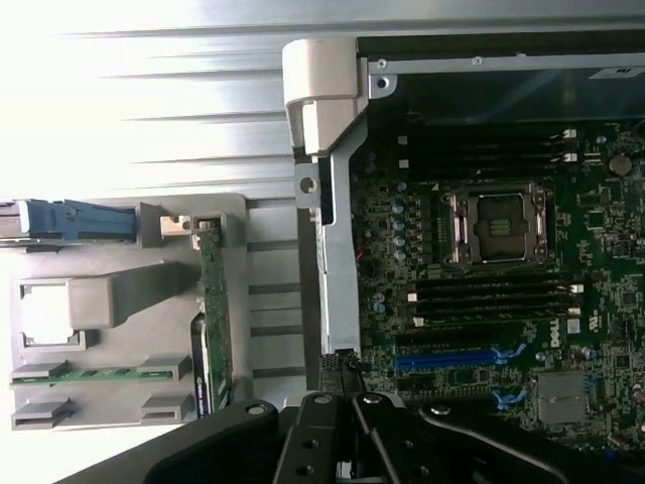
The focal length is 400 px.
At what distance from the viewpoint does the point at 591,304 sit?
1.187 ft

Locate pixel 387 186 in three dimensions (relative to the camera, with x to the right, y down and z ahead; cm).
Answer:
(5.8, -5.4, 35.1)

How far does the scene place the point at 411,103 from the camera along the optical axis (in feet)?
0.91

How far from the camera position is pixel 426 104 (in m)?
0.28

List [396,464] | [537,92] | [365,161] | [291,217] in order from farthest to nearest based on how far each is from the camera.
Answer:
1. [291,217]
2. [365,161]
3. [537,92]
4. [396,464]

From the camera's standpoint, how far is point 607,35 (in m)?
0.20

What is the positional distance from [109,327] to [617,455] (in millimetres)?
446

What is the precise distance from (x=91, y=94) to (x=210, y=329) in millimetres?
249

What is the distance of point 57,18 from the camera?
0.36 m

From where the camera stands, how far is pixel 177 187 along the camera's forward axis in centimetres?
36.6

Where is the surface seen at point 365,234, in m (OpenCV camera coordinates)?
(0.037, -0.010, 0.342)

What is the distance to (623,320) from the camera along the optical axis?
14.27 inches

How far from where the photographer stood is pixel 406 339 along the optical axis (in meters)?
0.35

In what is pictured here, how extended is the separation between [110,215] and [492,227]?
1.026 ft

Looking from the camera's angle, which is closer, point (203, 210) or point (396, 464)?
point (396, 464)

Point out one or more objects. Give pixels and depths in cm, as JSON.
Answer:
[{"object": "holder", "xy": [121, 301], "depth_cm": 23.1}, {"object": "gpu", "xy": [212, 301], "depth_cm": 29.9}, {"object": "motherboard", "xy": [505, 301], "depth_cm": 35.5}]

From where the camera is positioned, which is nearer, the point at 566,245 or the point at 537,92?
the point at 537,92

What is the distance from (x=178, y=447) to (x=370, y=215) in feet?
0.94
